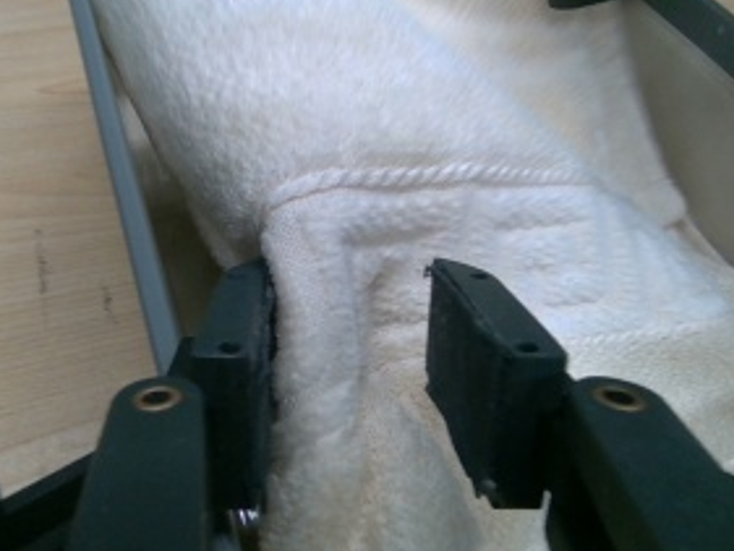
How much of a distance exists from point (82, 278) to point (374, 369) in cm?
13.1

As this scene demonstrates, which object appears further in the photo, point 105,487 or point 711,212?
point 711,212

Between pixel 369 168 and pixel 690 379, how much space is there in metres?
0.104

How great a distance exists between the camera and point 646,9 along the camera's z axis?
0.690 ft

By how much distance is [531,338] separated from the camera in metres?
0.079

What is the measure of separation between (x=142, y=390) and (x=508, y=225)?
12.1 cm

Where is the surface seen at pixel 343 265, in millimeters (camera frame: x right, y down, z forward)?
(-5, -2, 121)

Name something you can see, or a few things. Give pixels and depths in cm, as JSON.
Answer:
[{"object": "towel", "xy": [419, 118], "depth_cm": 15.5}]

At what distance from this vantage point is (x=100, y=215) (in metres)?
0.211

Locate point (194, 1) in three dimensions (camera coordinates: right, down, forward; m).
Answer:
(-0.041, -0.066, 0.132)

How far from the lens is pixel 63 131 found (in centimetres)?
23.1

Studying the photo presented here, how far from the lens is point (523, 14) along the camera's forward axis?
20.5cm

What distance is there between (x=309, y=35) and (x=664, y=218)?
140 mm

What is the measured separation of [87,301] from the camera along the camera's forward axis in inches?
7.50

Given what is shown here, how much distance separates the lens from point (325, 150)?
13.4 cm

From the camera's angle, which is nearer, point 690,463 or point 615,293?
point 690,463

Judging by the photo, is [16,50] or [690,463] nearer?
[690,463]

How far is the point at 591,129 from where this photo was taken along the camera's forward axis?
0.210m
